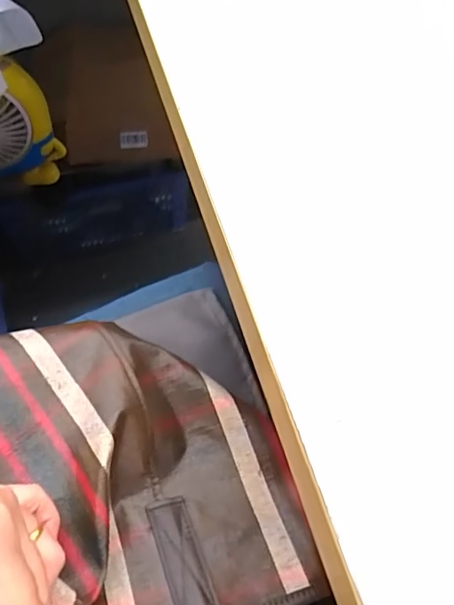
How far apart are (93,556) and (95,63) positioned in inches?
28.51

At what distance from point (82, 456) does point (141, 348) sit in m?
0.085

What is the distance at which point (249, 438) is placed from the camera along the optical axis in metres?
0.359

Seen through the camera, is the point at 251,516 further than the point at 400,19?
No

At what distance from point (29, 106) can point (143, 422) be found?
644mm

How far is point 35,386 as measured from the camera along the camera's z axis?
33.0 cm

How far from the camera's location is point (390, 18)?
1.668ft

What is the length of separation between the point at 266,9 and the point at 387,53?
13.8 cm

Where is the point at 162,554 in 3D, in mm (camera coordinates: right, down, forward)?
(-41, 153, 312)

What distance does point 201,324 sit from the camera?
1.398ft

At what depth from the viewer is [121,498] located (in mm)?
329

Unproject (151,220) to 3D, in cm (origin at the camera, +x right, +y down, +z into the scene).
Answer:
(-17.2, -18.3, 111.4)

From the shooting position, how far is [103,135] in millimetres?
886

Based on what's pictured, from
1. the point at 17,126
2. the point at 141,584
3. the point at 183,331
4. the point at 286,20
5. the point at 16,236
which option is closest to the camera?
the point at 141,584

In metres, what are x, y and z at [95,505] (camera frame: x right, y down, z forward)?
(-0.079, 0.120, 0.300)

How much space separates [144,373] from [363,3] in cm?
40.7

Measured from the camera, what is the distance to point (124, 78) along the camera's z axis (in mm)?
804

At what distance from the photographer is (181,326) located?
0.421 meters

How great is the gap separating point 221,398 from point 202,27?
0.353 metres

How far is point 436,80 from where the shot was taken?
1.809ft

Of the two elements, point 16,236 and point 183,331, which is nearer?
point 183,331

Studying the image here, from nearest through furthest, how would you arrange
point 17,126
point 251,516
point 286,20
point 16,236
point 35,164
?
1. point 251,516
2. point 286,20
3. point 17,126
4. point 35,164
5. point 16,236

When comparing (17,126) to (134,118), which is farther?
(134,118)
